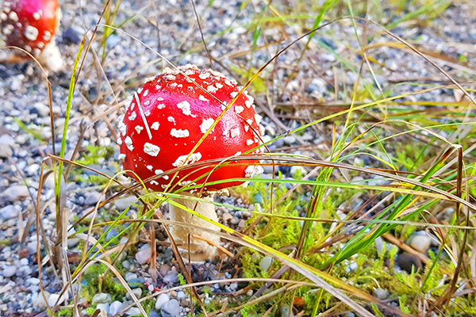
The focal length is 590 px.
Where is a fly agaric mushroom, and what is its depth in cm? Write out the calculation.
Location: (178, 134)
Edges: (183, 66), (199, 261)
Span in pixels = √((199 − 183)² + (261 − 66)²) = 196 px
True span ≈ 9.3 cm
Distance from the camera = focal length × true span / span in pixels = 590 × 9.3 / 196 = 28.0 cm
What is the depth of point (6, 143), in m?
0.389
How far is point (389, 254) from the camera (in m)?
0.336
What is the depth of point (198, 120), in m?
0.277
